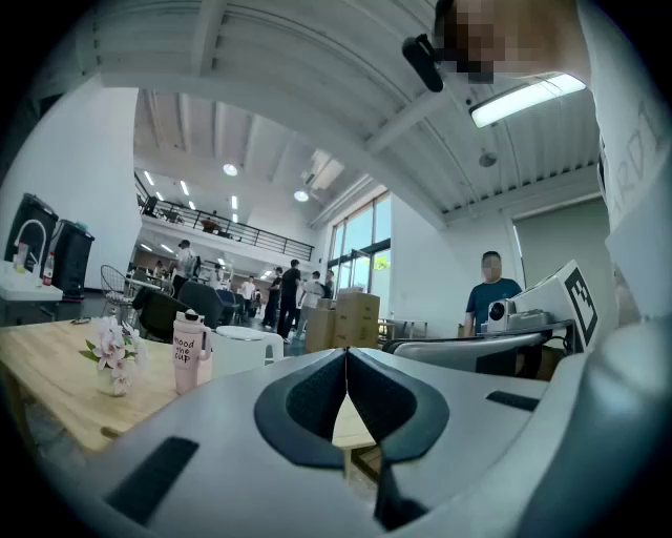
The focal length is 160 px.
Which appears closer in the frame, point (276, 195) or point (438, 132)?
point (438, 132)

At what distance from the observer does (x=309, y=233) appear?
6811 mm

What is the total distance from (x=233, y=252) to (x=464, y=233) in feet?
21.83

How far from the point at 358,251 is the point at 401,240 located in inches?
49.81

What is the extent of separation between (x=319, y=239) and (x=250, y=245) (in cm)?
277.1

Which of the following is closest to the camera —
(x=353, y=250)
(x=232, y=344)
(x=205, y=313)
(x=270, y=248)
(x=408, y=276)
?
(x=232, y=344)

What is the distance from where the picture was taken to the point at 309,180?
4.67 metres

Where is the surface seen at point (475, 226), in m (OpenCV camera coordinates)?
(2.239, -0.695, 2.119)

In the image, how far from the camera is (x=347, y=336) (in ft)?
6.73

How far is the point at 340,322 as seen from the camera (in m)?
2.27

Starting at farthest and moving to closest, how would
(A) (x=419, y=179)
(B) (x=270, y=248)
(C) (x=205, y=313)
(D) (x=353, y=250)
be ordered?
(B) (x=270, y=248)
(D) (x=353, y=250)
(A) (x=419, y=179)
(C) (x=205, y=313)

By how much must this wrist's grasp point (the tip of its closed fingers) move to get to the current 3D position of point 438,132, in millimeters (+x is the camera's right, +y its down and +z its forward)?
(1049, -1510, 1118)

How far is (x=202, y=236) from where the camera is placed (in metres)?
4.61

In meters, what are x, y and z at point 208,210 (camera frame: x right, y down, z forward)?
(-5.158, -2.265, 4.983)

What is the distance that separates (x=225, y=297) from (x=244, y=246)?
12.792 ft

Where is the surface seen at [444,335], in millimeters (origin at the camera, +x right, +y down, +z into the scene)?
(1700, 1097, 2194)

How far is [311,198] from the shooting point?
21.942 feet

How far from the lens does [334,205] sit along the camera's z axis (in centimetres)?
551.6

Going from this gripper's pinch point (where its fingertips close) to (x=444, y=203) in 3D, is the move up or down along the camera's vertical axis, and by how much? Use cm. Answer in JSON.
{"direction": "up", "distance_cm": 115.6}

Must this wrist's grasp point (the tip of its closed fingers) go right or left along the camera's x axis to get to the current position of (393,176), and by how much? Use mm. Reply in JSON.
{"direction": "right", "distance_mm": 628}

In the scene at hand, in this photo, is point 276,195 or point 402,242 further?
point 276,195

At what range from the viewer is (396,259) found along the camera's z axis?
3.38 meters

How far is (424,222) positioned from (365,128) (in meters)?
2.23

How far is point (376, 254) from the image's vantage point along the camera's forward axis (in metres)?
4.27

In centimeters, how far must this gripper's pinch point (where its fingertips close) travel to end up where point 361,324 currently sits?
208.4

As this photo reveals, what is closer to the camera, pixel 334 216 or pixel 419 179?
pixel 419 179

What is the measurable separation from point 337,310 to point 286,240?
4693 millimetres
